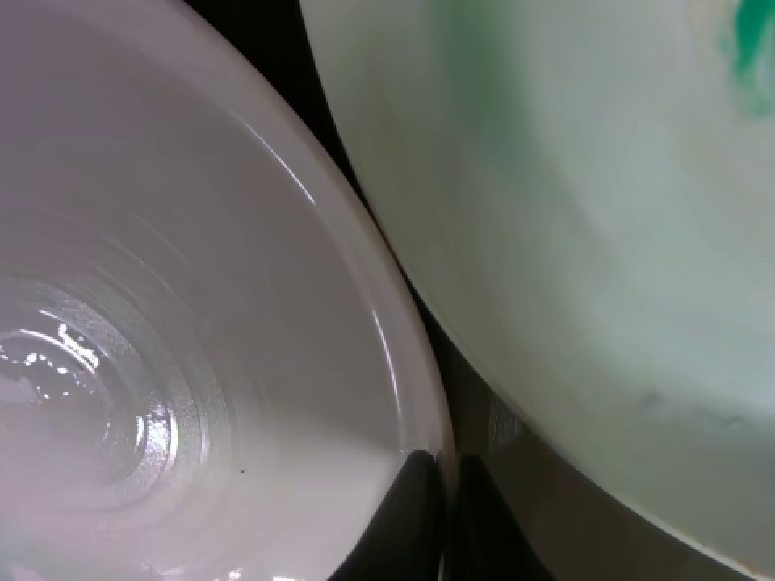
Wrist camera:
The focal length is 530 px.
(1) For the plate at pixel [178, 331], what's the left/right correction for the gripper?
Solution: Estimate: 0.052 m left.
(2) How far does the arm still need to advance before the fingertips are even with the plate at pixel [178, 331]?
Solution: The plate at pixel [178, 331] is 0.017 m ahead.
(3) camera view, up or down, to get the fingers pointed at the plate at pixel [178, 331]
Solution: It has to go up to point at the plate at pixel [178, 331].
